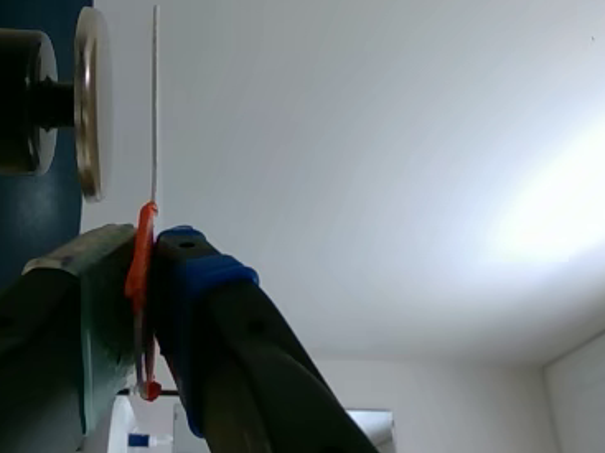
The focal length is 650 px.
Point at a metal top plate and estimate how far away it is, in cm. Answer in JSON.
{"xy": [88, 106], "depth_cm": 13.8}
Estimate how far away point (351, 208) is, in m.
1.641
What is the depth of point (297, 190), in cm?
157.3
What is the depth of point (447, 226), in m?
1.701
